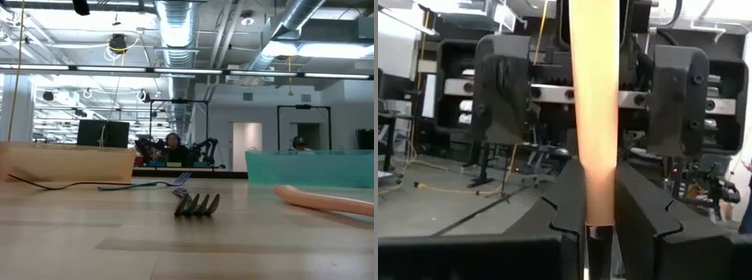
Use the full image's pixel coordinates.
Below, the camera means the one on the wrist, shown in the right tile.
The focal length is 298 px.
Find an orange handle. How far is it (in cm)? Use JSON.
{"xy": [594, 213], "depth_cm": 9.5}
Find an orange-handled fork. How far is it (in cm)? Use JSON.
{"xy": [594, 66], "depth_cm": 9.2}
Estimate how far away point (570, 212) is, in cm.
6.8
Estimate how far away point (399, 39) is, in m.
4.784
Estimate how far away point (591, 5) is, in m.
0.092
